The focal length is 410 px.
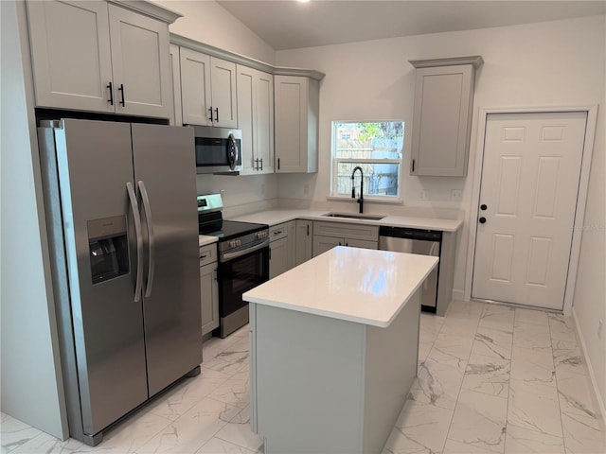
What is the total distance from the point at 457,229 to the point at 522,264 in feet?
2.53

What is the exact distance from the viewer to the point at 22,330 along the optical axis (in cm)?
227

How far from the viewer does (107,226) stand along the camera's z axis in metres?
2.15

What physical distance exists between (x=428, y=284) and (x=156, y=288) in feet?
8.67

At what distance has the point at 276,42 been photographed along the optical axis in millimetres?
4746

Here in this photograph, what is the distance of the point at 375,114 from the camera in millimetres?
4586

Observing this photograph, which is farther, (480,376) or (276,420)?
(480,376)

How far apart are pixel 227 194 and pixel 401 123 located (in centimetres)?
204

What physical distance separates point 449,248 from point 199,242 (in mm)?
2369

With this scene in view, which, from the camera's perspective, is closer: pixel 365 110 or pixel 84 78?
pixel 84 78

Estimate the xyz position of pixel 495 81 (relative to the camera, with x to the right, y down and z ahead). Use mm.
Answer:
(1870, -1410, 3996)

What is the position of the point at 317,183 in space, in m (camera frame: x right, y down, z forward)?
(0.18, -0.54, 5.03)

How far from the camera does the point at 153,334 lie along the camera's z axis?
250 centimetres

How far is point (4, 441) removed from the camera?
2.25 metres

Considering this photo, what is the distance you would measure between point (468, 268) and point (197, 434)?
3231mm

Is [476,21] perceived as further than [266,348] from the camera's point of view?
Yes

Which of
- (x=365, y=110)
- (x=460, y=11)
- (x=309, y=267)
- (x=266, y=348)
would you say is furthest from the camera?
(x=365, y=110)

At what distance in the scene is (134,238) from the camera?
2.28 meters

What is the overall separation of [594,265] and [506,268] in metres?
1.11

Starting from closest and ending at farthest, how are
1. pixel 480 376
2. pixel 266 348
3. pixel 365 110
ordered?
pixel 266 348 < pixel 480 376 < pixel 365 110

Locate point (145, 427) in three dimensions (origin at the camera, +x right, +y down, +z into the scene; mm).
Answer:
(-912, 1159, 2383)

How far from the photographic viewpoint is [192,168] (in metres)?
2.66

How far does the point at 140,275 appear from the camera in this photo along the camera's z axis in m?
2.31
